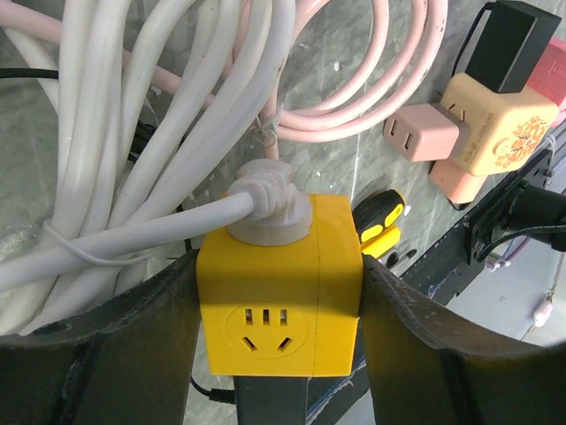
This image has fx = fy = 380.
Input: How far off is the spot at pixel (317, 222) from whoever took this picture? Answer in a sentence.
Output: The camera is separated from the spot at pixel (317, 222) by 14.7 centimetres.
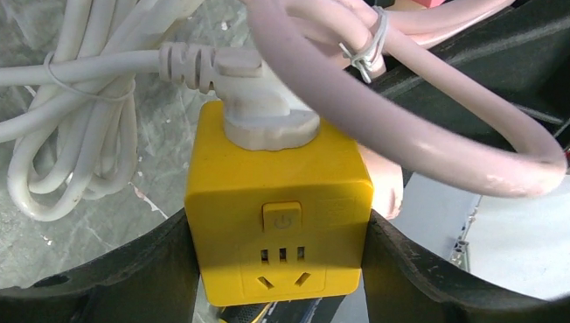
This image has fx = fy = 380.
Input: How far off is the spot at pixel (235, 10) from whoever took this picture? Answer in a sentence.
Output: The camera is separated from the spot at pixel (235, 10) by 26.0 centimetres.
